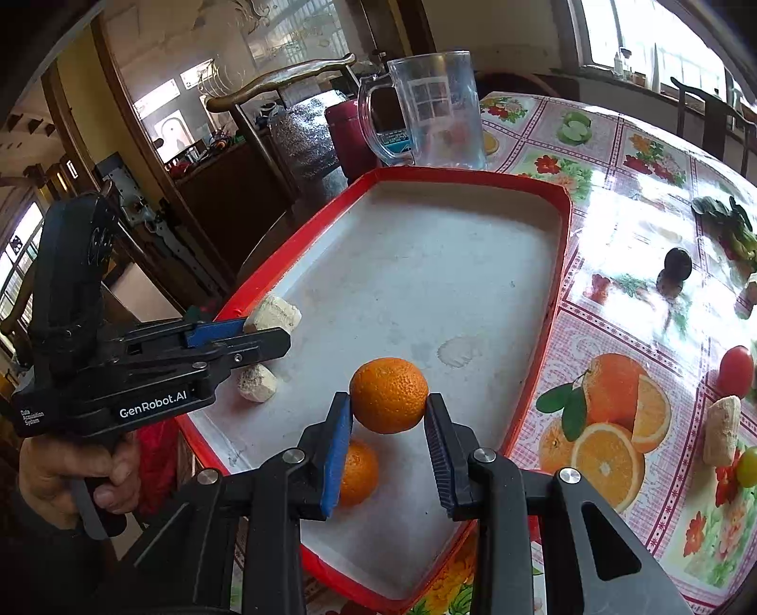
Question: Does the orange seen at <387, 389> fit in 2 centimetres of space side to side?
Answer: no

Question: Camera-to-orange seen at <387, 389> range?
Answer: 11.4 centimetres

